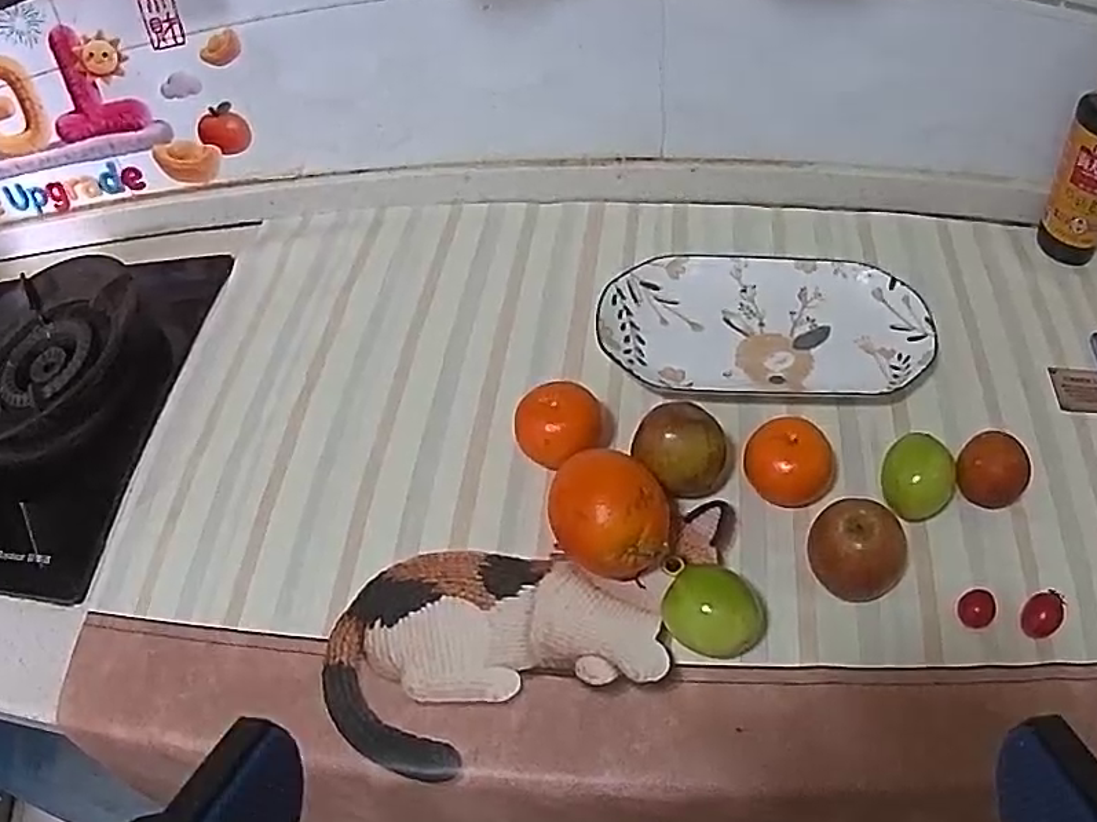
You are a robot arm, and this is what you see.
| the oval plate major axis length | 28 centimeters |
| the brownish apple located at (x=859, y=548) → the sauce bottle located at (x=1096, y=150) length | 45 centimeters |
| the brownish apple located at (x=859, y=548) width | 7 centimeters |
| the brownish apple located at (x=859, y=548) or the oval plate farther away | the oval plate |
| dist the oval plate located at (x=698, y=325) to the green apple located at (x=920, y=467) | 23 centimeters |
